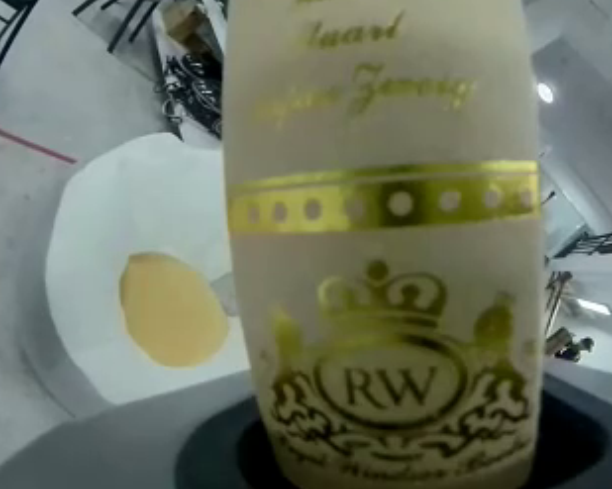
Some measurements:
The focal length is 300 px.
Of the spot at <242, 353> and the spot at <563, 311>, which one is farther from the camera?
spot at <563, 311>
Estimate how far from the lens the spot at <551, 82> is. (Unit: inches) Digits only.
194.6
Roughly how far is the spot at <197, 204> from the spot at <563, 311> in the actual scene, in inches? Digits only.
257.6
